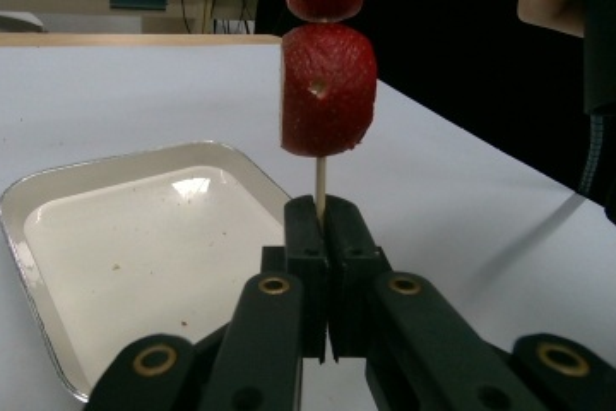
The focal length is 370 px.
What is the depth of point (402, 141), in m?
0.40
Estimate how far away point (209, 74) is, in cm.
41.3
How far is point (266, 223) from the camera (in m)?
0.24
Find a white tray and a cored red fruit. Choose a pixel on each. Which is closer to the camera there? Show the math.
White tray: at (139, 230), depth ≈ 21.5 cm
Cored red fruit: at (327, 55), depth ≈ 8.1 cm
Comparison: 8.1 < 21.5
Closer to the camera: cored red fruit
